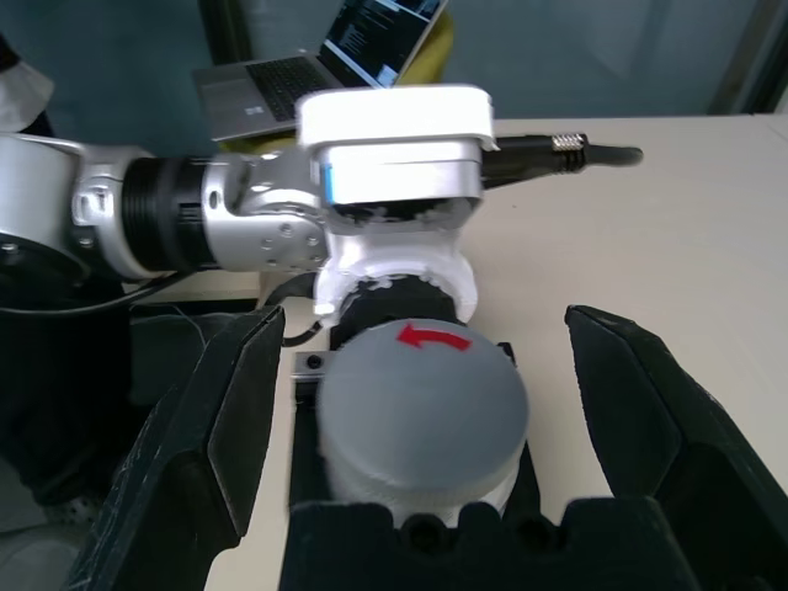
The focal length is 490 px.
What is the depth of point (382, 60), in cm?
64.2
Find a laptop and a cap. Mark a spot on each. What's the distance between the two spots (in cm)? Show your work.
Laptop: pixel (358, 48), depth ≈ 67.8 cm
Cap: pixel (424, 400), depth ≈ 11.2 cm
Gap across the image ≈ 37.6 cm
Depth gap = 67.8 - 11.2 = 56.6 cm
Straight-line distance = √(gap across the image² + depth gap²) = √(37.6² + 56.6²) = 68.0 cm
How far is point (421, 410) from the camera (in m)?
0.110
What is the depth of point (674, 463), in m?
0.077
